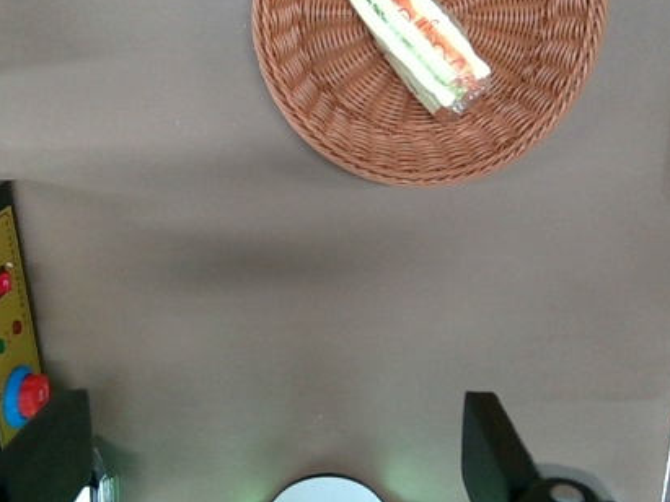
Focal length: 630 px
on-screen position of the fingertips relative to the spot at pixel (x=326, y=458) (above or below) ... above
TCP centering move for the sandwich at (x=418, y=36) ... 0.08 m right, 0.12 m up
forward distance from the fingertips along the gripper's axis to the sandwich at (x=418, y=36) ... 0.36 m
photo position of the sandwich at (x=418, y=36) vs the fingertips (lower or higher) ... higher
